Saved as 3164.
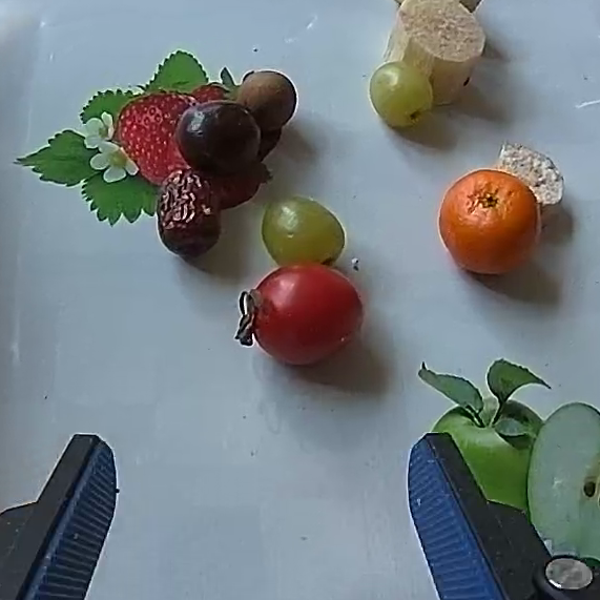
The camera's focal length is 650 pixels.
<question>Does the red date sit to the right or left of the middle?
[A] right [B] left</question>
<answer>B</answer>
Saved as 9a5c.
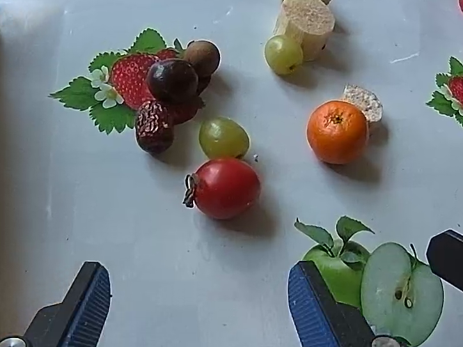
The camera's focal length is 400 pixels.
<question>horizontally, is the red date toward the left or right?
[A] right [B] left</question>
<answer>B</answer>
